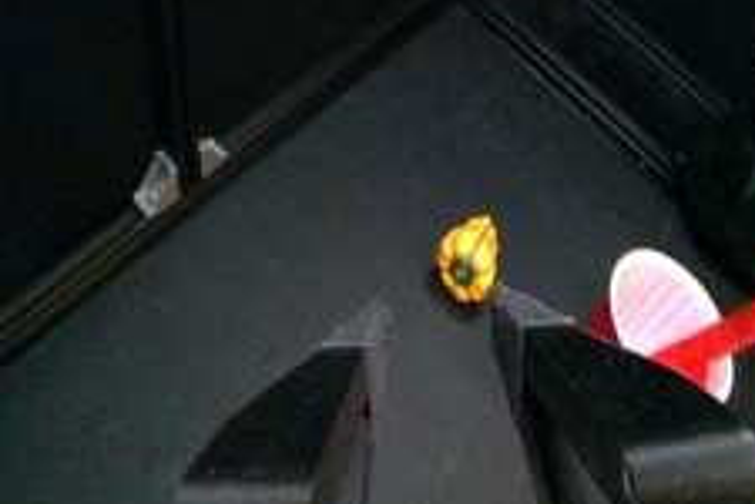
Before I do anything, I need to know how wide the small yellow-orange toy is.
Probably around 2.0 inches.
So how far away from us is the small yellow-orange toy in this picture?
Roughly 17.9 inches.
